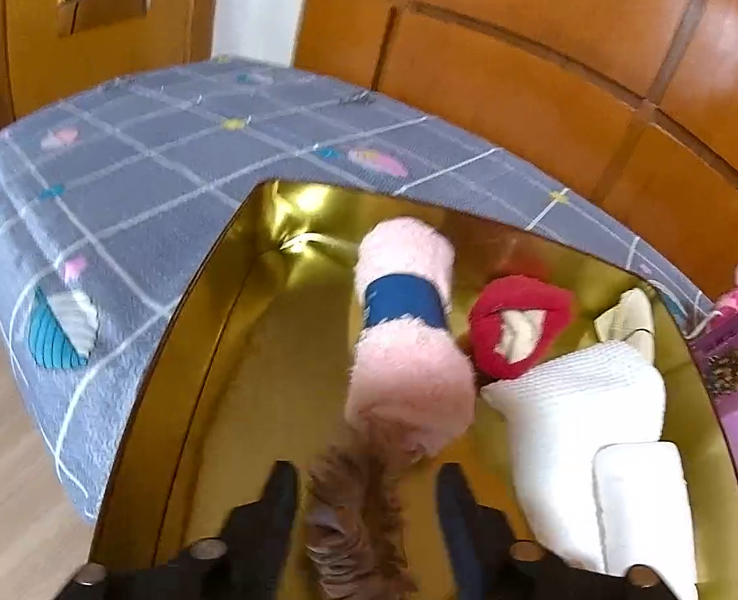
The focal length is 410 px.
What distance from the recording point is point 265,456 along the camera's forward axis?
0.524 ft

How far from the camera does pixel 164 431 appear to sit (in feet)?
0.434

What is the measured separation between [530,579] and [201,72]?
75.1cm

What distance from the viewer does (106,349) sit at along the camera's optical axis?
7.03 inches

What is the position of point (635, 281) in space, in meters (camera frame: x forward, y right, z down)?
(0.249, 0.192, -0.021)

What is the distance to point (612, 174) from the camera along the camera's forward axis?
0.460 meters

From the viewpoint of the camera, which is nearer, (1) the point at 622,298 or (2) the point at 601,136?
(1) the point at 622,298

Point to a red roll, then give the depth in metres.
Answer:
(518,320), 0.190 metres

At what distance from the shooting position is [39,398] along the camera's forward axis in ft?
0.545

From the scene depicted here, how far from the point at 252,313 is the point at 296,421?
0.234ft

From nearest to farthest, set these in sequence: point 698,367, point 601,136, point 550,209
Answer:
point 698,367 < point 550,209 < point 601,136

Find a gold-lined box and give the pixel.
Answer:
(236, 380)

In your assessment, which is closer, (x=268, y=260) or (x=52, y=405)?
(x=52, y=405)

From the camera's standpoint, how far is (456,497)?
93 mm

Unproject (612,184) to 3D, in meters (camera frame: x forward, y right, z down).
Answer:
(0.466, 0.327, -0.170)

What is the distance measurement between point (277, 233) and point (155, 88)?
1.503ft

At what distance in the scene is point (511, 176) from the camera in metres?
0.444

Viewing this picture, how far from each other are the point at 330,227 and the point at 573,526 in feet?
0.704

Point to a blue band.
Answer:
(405, 300)

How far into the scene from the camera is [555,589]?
2.25 inches
